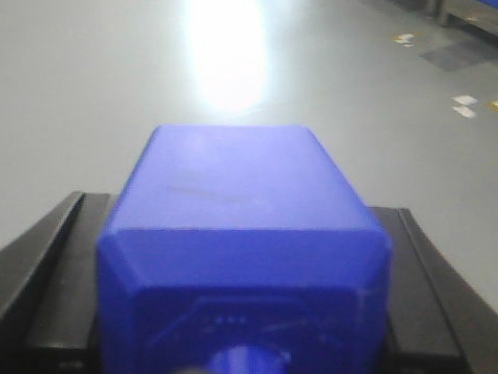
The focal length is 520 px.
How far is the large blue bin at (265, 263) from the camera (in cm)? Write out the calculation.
True size: about 4.3 cm
Edges: (98, 263), (389, 263)
Apparent size = 389 - 98 = 291 px
Depth = focal length * true size / apparent size = 520 * 4.3 / 291 = 7.7 cm
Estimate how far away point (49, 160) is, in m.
1.694
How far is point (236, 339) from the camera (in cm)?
7.3
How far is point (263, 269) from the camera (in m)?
0.074
